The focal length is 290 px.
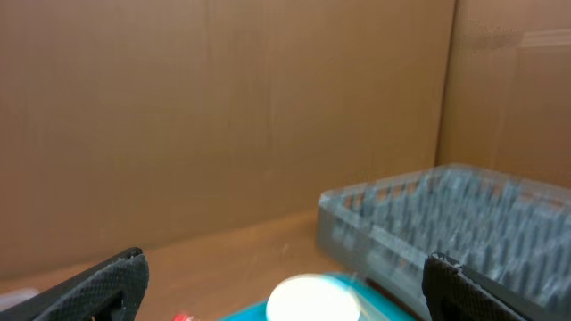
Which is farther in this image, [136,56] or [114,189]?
[114,189]

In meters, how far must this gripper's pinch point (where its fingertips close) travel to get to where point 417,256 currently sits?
0.385

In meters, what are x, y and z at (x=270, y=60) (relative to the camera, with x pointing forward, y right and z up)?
(0.658, -0.036, 0.231)

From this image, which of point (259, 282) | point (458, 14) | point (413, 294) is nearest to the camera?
point (413, 294)

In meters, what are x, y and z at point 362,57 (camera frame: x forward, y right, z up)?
(0.778, 0.205, 0.280)

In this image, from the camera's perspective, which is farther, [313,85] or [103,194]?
[313,85]

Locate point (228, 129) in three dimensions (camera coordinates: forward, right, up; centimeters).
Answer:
(65.1, -13.0, 7.1)

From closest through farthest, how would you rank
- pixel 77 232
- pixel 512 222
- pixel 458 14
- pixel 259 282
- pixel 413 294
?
pixel 413 294
pixel 259 282
pixel 77 232
pixel 512 222
pixel 458 14

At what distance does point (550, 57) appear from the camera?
0.753m

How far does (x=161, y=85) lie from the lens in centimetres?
56.5

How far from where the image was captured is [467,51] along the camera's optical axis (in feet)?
2.994

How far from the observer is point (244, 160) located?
68.6 cm

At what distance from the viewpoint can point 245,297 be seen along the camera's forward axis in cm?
47.4

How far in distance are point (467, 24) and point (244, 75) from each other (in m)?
0.752

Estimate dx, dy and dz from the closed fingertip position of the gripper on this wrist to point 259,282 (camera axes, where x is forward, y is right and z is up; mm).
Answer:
(413, -48, -179)

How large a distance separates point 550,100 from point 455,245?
52.4 centimetres

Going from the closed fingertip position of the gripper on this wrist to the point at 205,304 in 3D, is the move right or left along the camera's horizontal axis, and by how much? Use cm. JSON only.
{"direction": "left", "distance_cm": 12.7}

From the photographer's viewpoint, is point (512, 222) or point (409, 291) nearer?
point (409, 291)

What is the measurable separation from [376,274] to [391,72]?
0.593 metres

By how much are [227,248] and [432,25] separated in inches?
34.20

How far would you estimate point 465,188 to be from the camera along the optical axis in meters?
0.812

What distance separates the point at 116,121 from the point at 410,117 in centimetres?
81.4

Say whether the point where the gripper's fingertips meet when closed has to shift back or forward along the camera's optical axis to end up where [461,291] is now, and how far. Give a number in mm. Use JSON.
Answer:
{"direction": "back", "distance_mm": 19}

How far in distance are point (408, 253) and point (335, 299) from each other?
0.411ft

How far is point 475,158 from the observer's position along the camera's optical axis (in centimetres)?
94.5

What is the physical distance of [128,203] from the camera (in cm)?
58.7

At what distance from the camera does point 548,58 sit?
75.7 centimetres
